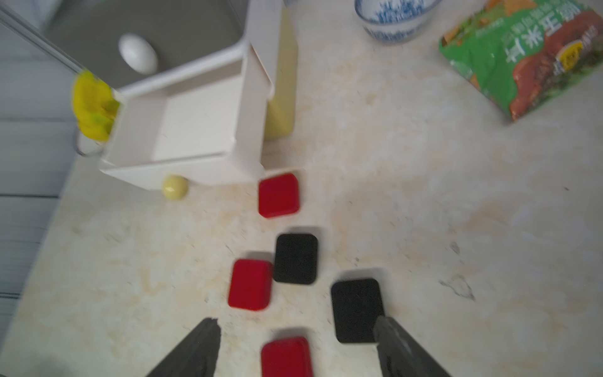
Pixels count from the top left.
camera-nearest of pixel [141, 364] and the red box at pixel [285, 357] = red box at pixel [285, 357]
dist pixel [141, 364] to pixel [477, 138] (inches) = 20.7
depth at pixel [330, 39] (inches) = 14.3
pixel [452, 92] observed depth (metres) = 0.269
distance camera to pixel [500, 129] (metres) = 0.239
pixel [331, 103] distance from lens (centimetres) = 32.5
